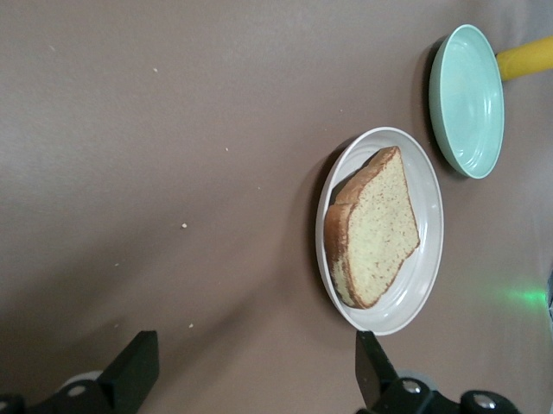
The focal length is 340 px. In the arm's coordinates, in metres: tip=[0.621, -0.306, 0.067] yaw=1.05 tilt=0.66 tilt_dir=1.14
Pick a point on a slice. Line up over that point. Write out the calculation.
Slice: at (371, 233)
Going straight down, the gripper lands at: (196, 302)
Offset right in the image ~ 0.147 m
Offset up in the image ~ 0.037 m
Image right, in the arm's axes = (cos(yaw), sin(yaw)) = (cos(1.05), sin(1.05)) = (0.498, 0.867)
Image up, in the arm's axes = (-sin(yaw), cos(yaw)) = (-0.867, 0.498)
Move = offset right * image right + offset up * image up = 0.147 * (0.498, 0.867) + 0.037 * (-0.867, 0.498) = (0.041, 0.146) m
New position = tip + move = (0.621, -0.306) + (0.041, 0.146) = (0.662, -0.160) m
Length of the move = sqrt(0.041**2 + 0.146**2) = 0.152 m
Lined up already (within 0.02 m)? 0.152 >= 0.02, so no
